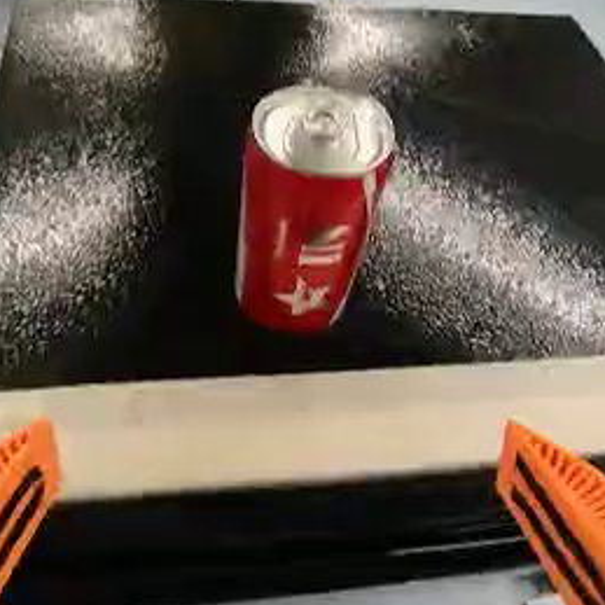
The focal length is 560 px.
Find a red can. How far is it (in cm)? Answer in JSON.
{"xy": [318, 143], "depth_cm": 20.8}
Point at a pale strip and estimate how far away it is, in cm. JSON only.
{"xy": [174, 435], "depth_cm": 24.6}
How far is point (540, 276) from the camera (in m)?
0.324
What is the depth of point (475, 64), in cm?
44.1
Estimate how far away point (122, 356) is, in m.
0.266
